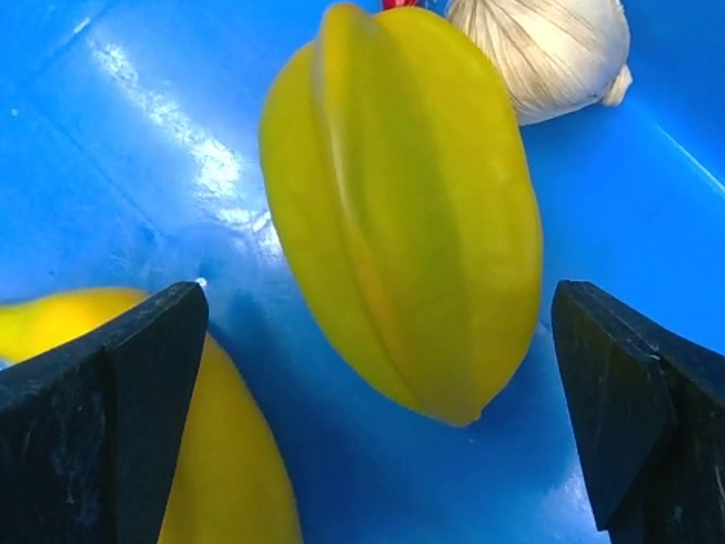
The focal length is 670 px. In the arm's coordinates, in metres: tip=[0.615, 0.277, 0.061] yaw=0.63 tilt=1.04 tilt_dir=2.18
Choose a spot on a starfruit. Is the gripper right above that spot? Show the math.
Starfruit: pixel (400, 208)
Spot straight below the gripper: (379, 294)
Offset right in the image ≈ 0.004 m
Offset up in the image ≈ 0.014 m
Image right, in the arm's axes = (cos(yaw), sin(yaw)) = (cos(0.63), sin(0.63)) = (0.808, 0.589)
Image up, in the arm's axes = (-sin(yaw), cos(yaw)) = (-0.589, 0.808)
Move = offset right × image right + offset up × image up = 0.004 × (0.808, 0.589) + 0.014 × (-0.589, 0.808) = (-0.005, 0.014) m
Goal = tip + move = (0.615, 0.277) + (-0.005, 0.014) = (0.610, 0.291) m
Length of the move = √((-0.005)² + 0.014²) = 0.015 m
Lined up (within 0.02 m)? 0.015 < 0.02, so yes
